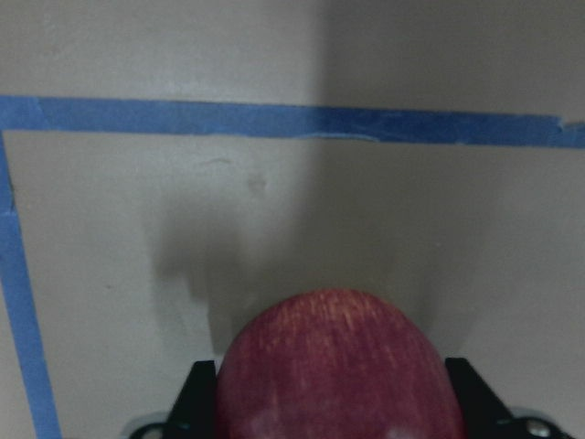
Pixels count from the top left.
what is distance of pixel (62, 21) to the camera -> 12.2cm
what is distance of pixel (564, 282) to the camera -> 15.9cm
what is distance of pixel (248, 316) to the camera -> 15.9cm
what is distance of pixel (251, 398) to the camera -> 12.6cm
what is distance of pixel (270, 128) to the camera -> 13.5cm
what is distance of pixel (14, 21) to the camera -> 12.1cm
